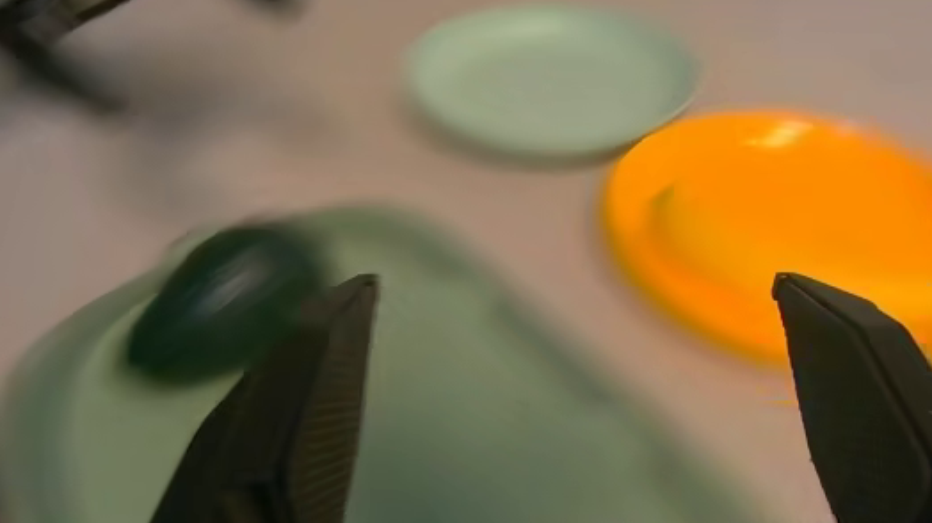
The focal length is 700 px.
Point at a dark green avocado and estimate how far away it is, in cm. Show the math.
Location: (237, 292)
Edges: (153, 377), (295, 235)
Span in pixels = √((295 - 153)² + (377 - 235)²) = 201 px
Physical span ≈ 8.3 cm
Depth = focal length · physical span / span in pixels = 700 · 8.3 / 201 = 28.9 cm
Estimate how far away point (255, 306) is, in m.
0.289
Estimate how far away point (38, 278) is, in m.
0.334
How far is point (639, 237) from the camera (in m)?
0.346
